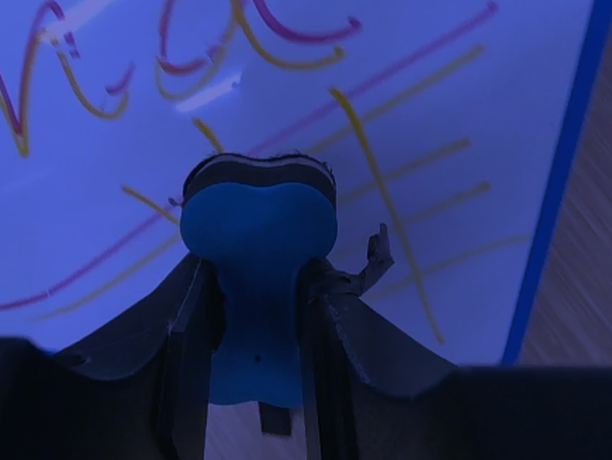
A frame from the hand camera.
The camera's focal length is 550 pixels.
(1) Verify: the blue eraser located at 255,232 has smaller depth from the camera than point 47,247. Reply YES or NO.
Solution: YES.
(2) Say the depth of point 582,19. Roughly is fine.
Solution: 0.16 metres.
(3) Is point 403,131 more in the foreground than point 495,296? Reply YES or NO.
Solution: YES.
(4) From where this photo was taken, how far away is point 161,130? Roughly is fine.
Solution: 0.18 metres.
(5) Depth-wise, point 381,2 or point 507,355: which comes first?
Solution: Point 381,2.
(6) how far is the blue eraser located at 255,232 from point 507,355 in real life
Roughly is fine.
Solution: 0.14 metres.
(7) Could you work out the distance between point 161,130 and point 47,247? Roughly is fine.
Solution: 0.07 metres.
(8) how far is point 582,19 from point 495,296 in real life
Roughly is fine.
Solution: 0.09 metres.
